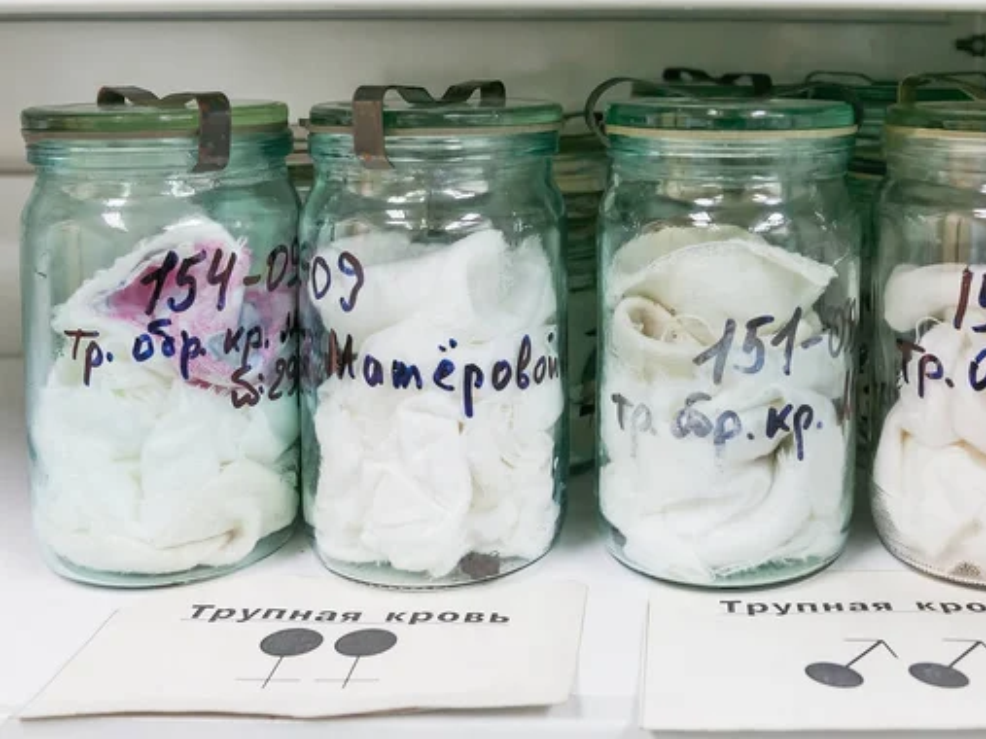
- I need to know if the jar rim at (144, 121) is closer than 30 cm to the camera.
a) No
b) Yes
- a
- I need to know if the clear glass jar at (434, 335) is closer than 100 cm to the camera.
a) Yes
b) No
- a
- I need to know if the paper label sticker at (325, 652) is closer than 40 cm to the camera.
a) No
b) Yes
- a
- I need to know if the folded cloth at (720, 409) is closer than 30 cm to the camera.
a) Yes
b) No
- b
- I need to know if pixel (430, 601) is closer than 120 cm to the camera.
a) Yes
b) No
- a
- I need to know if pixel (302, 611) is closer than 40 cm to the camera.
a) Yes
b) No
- b
